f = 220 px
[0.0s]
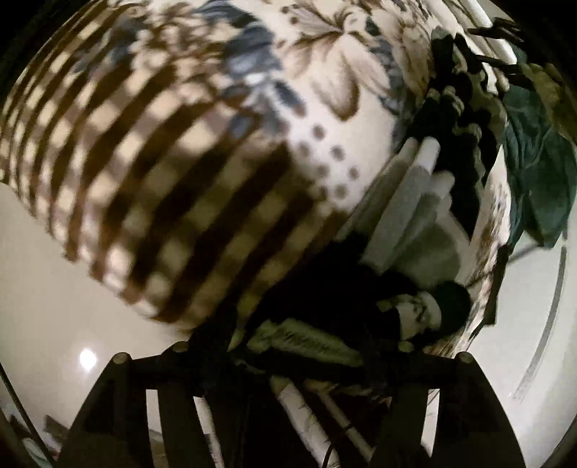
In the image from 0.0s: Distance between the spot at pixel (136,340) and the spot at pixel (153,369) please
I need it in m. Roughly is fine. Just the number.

0.15

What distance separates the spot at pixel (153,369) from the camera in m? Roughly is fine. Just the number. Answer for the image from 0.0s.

0.07

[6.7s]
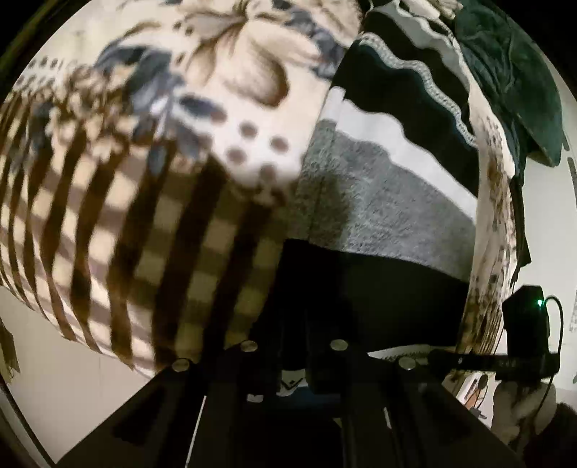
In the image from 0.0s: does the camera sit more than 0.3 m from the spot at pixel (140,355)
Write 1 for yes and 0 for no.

0

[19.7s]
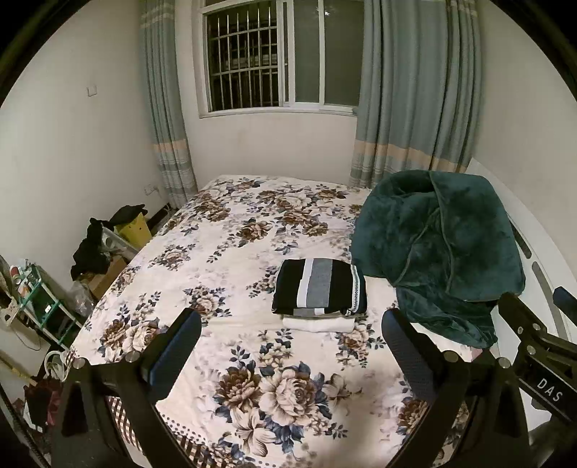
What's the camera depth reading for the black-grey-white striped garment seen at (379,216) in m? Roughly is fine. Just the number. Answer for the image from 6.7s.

0.15

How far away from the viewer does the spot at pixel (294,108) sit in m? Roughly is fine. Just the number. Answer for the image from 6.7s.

0.12

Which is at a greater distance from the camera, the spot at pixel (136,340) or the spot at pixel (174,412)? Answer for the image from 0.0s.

spot at pixel (136,340)

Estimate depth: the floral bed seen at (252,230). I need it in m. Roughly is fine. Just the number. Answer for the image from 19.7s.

1.09

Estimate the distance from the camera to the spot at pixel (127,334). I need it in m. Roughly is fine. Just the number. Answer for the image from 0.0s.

0.16

